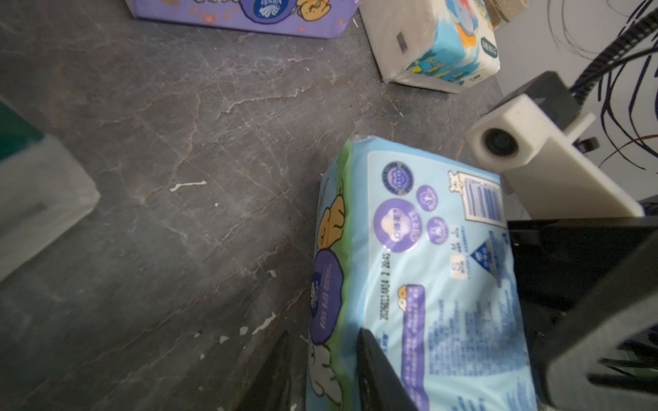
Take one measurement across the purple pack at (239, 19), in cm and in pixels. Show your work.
Actual size ~ 12.6 cm
Edge pixels: (146, 19), (350, 19)
Size in pixels = 350 - 146 = 204 px
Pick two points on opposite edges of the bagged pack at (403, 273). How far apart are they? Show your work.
Actual size ~ 10.7 cm
Edge pixels: (313, 273), (513, 273)
Size in pixels = 513 - 313 = 200 px
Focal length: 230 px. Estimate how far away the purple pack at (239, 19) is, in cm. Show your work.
Depth = focal length * actual size / size in pixels = 230 * 12.6 / 204 = 14.2 cm
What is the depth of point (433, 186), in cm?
11.8
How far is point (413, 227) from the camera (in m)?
0.108
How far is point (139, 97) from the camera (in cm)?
10.7
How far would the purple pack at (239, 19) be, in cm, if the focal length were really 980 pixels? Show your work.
Depth = focal length * actual size / size in pixels = 980 * 12.6 / 204 = 60.5 cm
